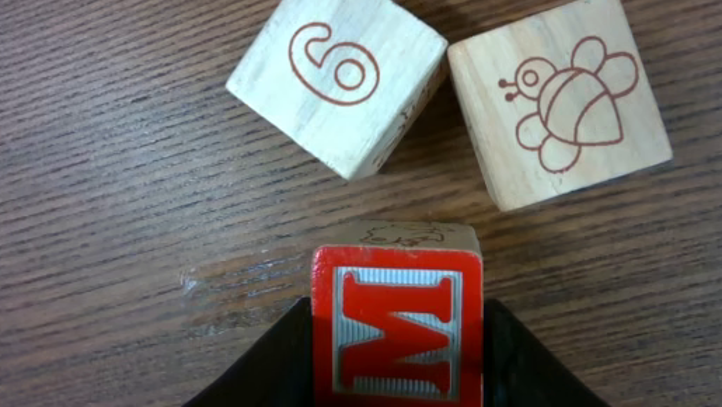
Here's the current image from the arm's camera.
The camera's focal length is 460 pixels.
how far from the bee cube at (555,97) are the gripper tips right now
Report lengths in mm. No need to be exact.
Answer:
55mm.
